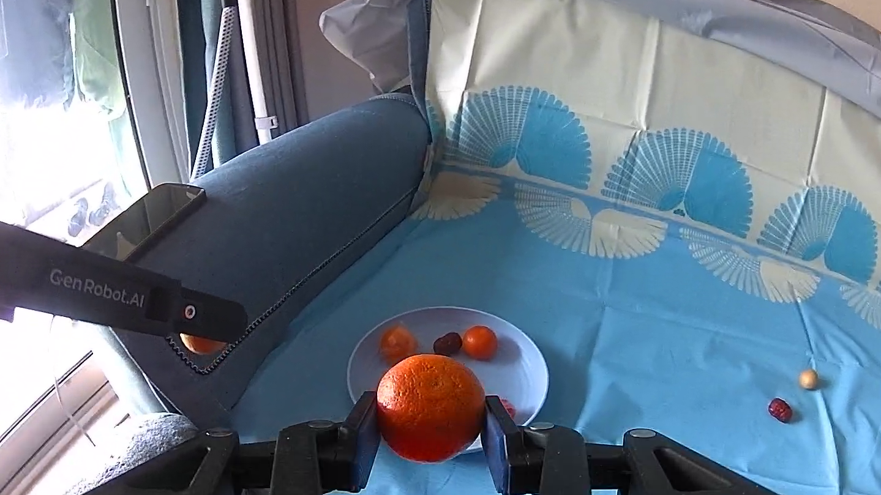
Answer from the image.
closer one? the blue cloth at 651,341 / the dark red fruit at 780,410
The dark red fruit is in front.

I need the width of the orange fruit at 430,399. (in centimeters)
About 3 centimeters across.

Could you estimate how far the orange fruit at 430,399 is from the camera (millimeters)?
Approximately 124 millimeters.

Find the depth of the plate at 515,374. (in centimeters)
Roughly 46 centimeters from the viewpoint.

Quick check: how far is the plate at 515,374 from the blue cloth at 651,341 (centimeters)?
The distance is about 18 centimeters.

